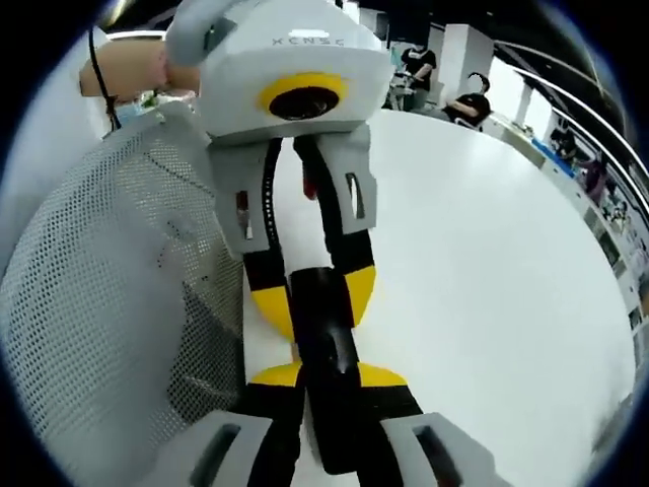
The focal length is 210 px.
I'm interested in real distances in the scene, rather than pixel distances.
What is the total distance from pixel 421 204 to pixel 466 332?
0.17 meters

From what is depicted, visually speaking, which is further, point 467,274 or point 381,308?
point 467,274

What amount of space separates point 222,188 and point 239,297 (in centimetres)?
10.6

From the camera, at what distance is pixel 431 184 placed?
28.7 centimetres

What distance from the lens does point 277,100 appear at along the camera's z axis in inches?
2.32

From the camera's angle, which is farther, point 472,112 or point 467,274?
point 472,112

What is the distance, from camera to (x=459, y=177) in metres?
0.32

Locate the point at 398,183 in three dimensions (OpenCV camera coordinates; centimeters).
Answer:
(10.3, -11.2, 28.0)

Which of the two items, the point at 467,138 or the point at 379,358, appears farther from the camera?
the point at 467,138

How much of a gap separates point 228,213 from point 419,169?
12.58 inches

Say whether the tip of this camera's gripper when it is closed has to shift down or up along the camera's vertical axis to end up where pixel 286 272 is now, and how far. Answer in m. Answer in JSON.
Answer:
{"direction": "up", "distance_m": 0.046}

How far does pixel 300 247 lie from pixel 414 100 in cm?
239.8

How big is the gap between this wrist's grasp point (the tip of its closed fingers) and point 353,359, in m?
0.01

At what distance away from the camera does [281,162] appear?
12.04 inches

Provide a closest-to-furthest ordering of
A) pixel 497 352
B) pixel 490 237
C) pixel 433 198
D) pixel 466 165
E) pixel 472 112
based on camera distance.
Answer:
pixel 497 352
pixel 490 237
pixel 433 198
pixel 466 165
pixel 472 112

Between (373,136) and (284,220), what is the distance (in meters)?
0.32

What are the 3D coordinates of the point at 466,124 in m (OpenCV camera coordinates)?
(1.305, -1.271, 1.353)

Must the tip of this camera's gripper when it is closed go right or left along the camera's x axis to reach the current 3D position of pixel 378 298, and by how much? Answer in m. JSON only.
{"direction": "right", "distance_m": 0.032}

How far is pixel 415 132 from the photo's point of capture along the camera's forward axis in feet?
1.48

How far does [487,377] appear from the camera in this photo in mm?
122

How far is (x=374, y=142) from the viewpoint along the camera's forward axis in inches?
14.68

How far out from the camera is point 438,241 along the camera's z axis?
8.36 inches

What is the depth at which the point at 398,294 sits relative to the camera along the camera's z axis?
173mm

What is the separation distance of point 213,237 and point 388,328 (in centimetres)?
18.5

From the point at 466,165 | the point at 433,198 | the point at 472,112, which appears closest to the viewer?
the point at 433,198

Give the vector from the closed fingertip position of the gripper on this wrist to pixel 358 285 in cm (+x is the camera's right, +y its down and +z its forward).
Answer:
(1.0, -3.9, 1.2)

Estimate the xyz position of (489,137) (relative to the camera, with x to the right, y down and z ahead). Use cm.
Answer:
(75.0, -57.0, 64.1)
